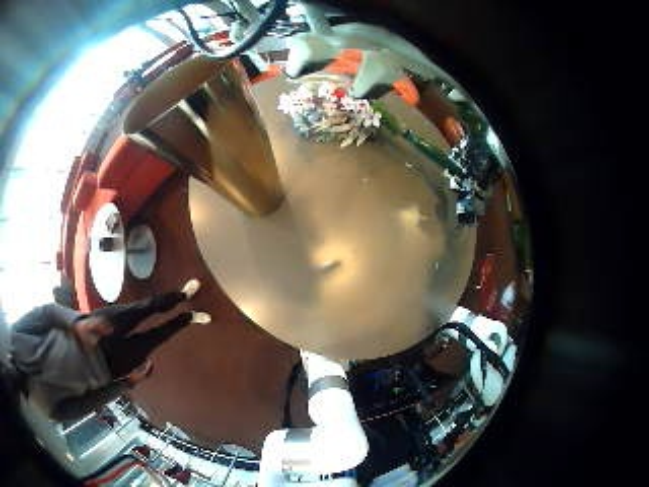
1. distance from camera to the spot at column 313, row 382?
11 inches
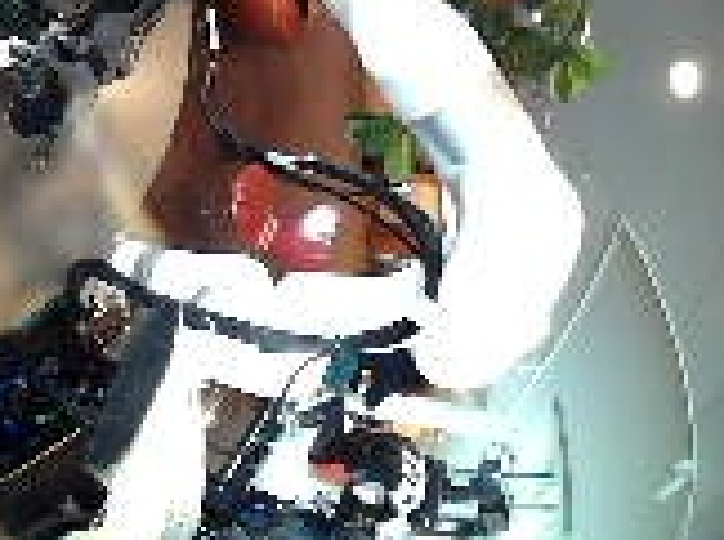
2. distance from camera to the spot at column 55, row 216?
12 inches
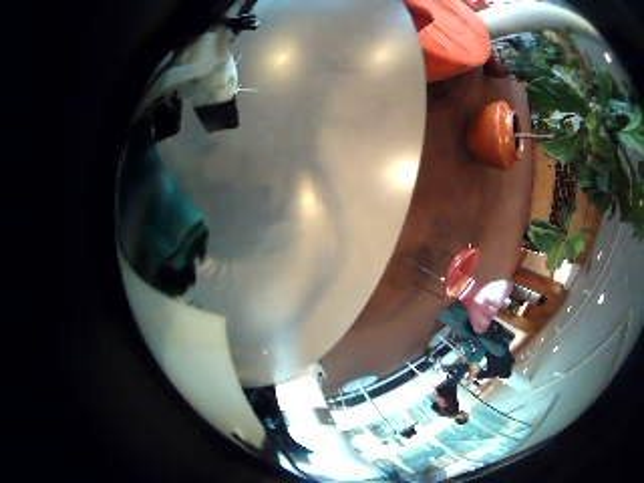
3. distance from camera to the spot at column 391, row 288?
50 inches
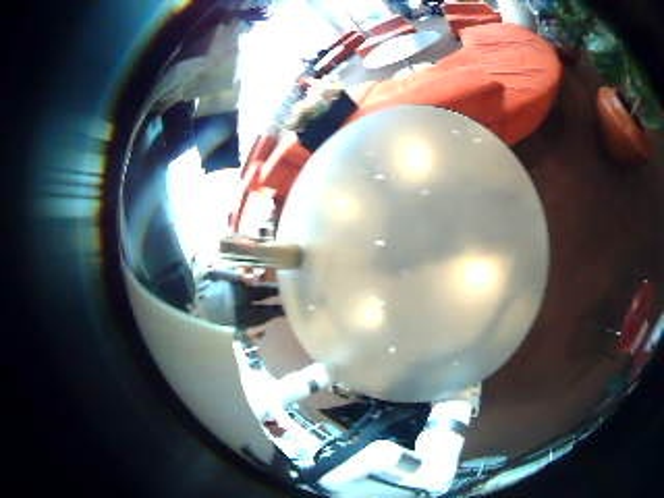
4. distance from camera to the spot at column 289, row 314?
19 inches
